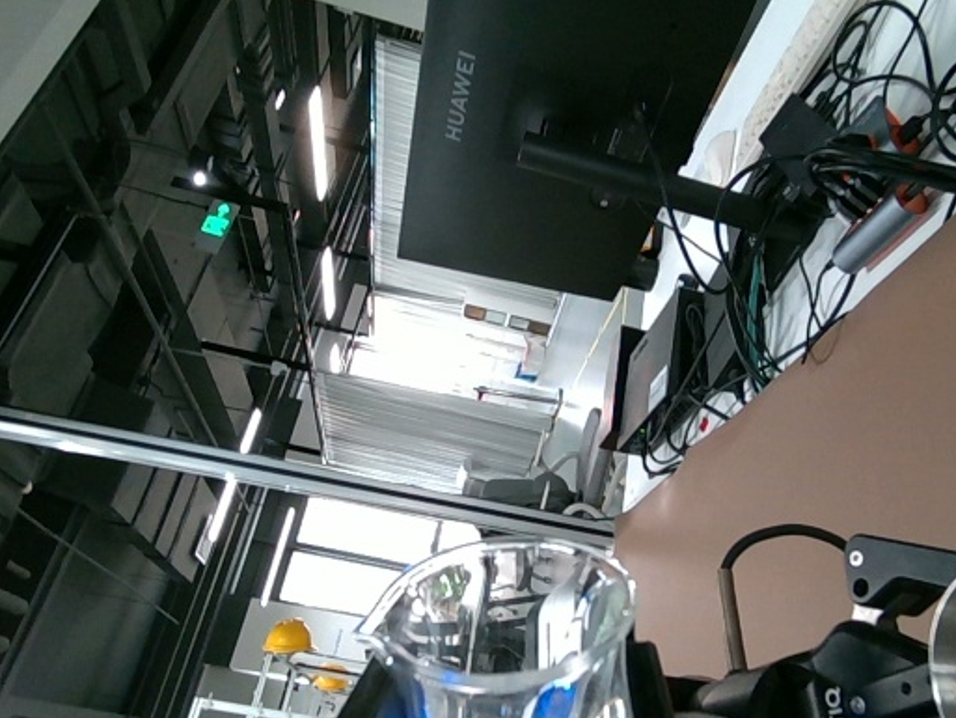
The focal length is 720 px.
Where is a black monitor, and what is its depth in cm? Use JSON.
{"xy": [546, 53], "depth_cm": 75.1}
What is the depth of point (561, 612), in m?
0.158
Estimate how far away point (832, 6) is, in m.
0.812
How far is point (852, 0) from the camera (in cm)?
78.2
